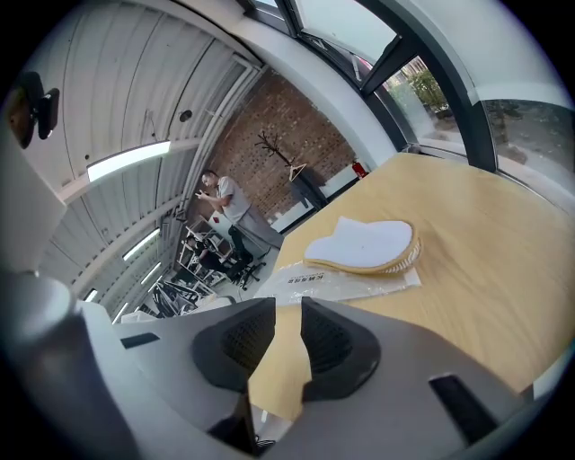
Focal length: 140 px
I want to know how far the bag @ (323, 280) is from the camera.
259 mm
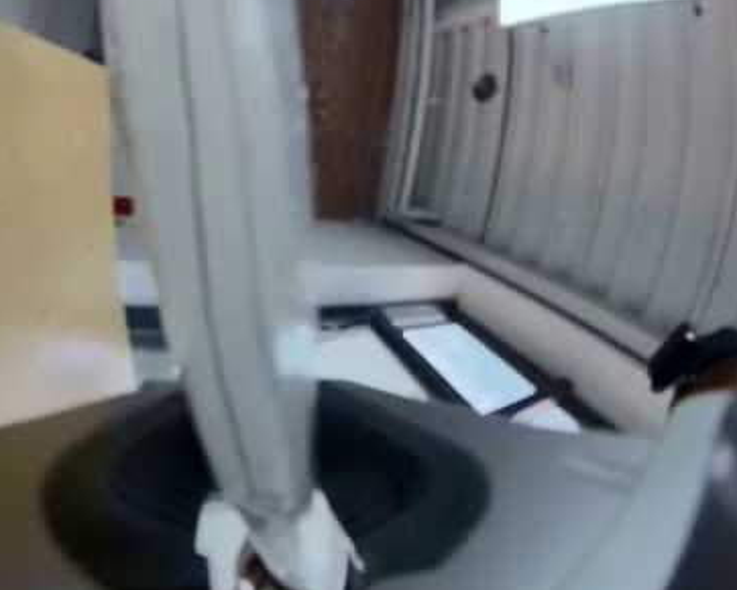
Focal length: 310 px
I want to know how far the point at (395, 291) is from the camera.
1992 mm
